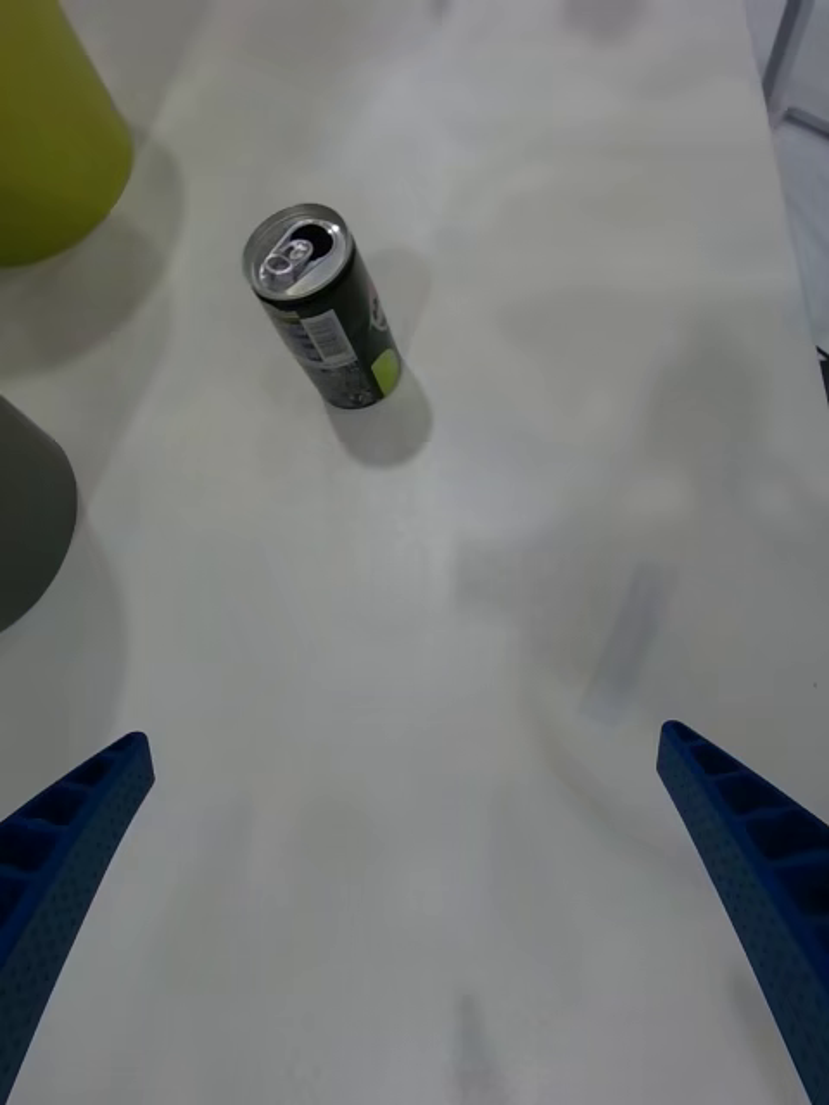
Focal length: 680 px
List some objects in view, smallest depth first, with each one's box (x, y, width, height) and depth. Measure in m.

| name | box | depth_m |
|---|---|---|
| black soda can | [244, 204, 157, 205] | 0.304 |
| yellow-green cylindrical container | [0, 0, 131, 266] | 0.440 |

